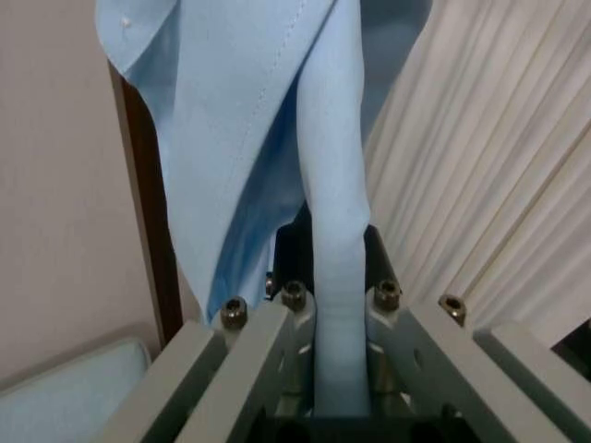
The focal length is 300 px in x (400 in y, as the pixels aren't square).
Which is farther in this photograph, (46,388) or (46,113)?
(46,388)

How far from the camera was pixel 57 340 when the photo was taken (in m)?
0.551

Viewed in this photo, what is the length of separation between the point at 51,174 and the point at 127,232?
136 mm

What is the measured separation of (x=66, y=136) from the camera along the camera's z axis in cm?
40.3

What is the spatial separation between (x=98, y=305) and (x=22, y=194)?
21.6 centimetres

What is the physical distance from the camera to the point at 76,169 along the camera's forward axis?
16.90 inches

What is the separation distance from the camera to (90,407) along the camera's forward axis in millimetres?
545

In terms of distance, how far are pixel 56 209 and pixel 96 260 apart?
0.101 meters

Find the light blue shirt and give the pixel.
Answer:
(232, 111)

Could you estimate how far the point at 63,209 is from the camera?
0.446 metres

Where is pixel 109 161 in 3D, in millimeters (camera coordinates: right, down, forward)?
(-275, -69, 450)

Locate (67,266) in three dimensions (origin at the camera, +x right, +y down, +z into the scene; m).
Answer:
(-0.371, 0.053, 0.494)

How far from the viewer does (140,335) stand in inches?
26.18

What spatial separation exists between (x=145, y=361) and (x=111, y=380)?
2.82 inches

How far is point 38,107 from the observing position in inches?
14.68

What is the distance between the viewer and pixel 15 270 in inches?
17.74

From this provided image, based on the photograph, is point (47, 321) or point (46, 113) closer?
point (46, 113)
